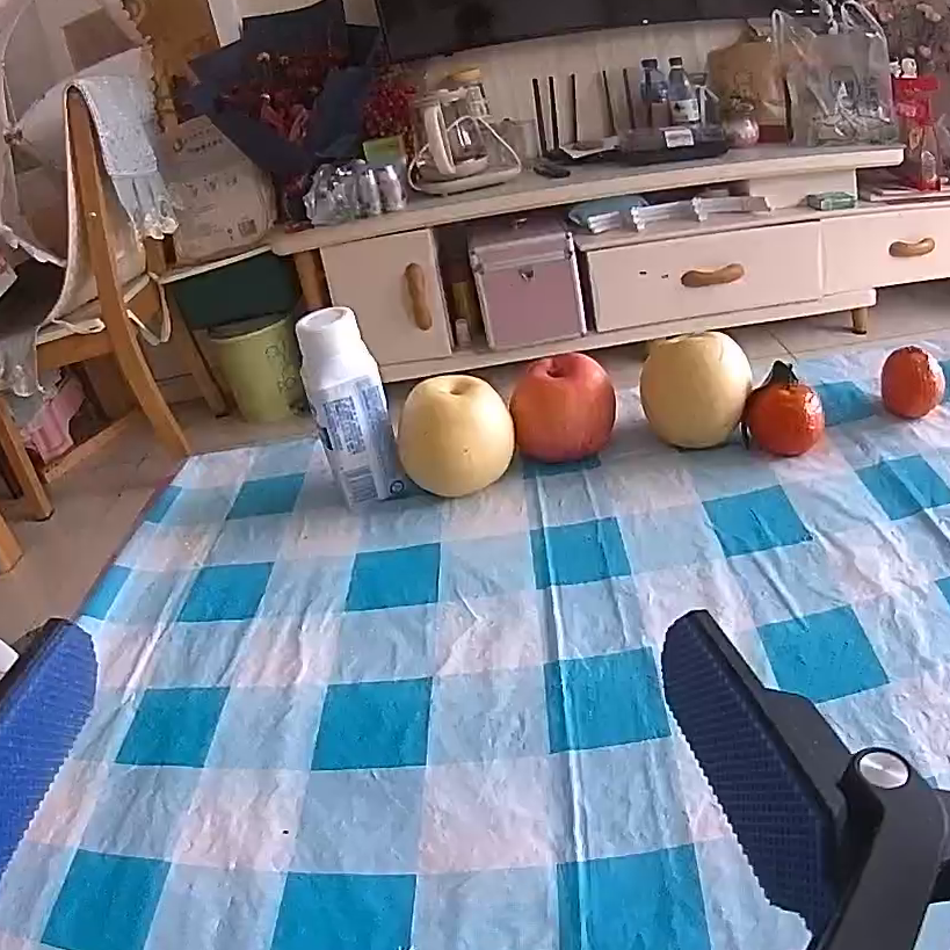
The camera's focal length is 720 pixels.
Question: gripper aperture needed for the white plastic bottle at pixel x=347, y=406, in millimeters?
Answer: I'd put it at 48 millimeters.

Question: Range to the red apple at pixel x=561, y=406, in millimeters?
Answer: Looks like 467 millimeters.

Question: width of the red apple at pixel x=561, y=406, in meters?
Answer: Approximately 0.073 meters.

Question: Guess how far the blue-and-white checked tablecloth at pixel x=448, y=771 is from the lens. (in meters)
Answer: Around 0.294 meters.

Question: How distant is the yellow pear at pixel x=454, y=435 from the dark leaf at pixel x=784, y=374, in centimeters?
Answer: About 22.9 centimeters apart.

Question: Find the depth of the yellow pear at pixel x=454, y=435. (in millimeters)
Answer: Somewhere near 457 millimeters.

